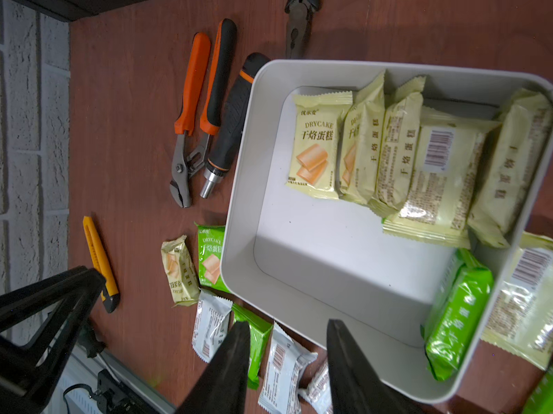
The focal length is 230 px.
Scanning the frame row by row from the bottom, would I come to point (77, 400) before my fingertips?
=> yes
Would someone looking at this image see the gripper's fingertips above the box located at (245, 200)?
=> no
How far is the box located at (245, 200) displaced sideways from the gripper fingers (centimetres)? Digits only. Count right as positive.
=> -4.7
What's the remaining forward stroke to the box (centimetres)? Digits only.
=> 13.9
